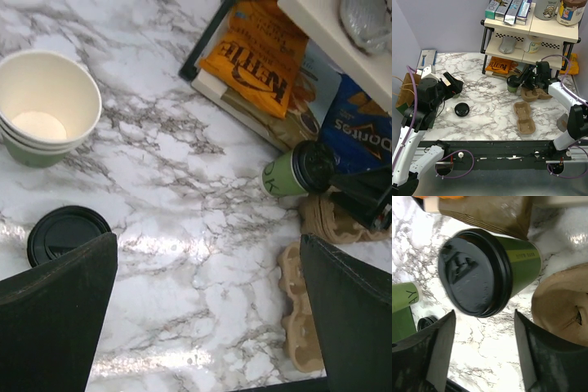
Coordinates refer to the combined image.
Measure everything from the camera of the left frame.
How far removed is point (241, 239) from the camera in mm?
539

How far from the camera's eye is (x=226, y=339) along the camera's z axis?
48.7cm

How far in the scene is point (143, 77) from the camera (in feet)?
1.678

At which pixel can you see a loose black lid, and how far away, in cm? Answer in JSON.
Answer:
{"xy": [61, 235], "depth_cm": 38.5}

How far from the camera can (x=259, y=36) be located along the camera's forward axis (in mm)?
572

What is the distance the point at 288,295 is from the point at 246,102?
0.333m

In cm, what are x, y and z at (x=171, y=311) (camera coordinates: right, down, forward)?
(-3.5, 16.4, 45.5)

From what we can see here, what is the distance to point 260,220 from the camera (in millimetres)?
567

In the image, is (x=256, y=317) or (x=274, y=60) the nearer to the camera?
(x=256, y=317)

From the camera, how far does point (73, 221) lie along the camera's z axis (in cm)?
39.4

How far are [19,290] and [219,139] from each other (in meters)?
0.497

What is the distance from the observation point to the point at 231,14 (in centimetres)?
57.2

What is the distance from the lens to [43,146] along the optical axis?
298 mm

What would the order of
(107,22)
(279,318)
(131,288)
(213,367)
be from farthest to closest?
(279,318) > (107,22) > (213,367) > (131,288)

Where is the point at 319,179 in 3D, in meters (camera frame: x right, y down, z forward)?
(0.196, -0.025, 0.492)

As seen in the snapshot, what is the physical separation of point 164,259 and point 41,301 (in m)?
0.381

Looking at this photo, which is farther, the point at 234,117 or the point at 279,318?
the point at 234,117

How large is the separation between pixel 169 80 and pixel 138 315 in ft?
1.197

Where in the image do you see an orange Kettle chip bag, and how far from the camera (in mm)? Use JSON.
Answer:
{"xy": [274, 57], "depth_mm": 564}
